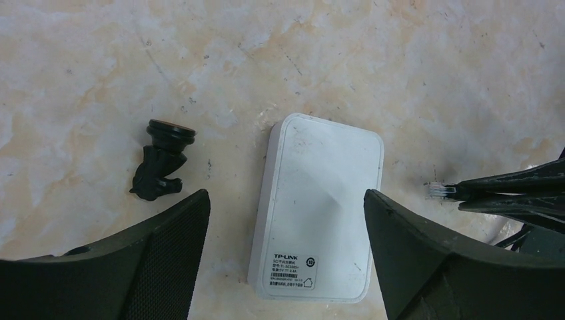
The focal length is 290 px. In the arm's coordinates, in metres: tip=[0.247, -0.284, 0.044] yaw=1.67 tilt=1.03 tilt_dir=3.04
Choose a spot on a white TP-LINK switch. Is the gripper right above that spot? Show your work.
White TP-LINK switch: pixel (320, 201)
Where the gripper would land: (282, 197)
Gap right in the picture ≈ 0.023 m
Gap up in the picture ≈ -0.001 m
Picture right, in the arm's axes = (cos(yaw), sin(yaw)) = (cos(1.67), sin(1.67)) = (-0.099, 0.995)
Picture up, in the arm's axes = (-sin(yaw), cos(yaw)) = (-0.995, -0.099)
Move = gap right × picture right + gap up × picture up = 0.023 × (-0.099, 0.995) + (-0.001) × (-0.995, -0.099) = (-0.001, 0.023) m
Goal = tip + move = (0.247, -0.284) + (-0.001, 0.023) = (0.246, -0.261) m
Distance to move = √((-0.001)² + 0.023²) = 0.023 m
Lined up (within 0.02 m)? 0.023 ≥ 0.02, so no
